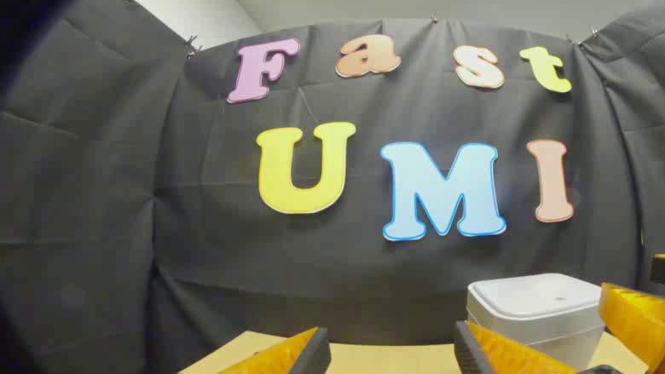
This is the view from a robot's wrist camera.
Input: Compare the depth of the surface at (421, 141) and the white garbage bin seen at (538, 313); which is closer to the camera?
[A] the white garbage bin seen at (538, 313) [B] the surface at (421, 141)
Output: A
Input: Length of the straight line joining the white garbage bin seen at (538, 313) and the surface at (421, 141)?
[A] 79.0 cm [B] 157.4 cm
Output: A
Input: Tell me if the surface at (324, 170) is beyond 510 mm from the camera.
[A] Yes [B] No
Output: A
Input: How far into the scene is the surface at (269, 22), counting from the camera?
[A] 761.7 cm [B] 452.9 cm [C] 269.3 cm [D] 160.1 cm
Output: C
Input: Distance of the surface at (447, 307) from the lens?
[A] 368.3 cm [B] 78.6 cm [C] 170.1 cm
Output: B
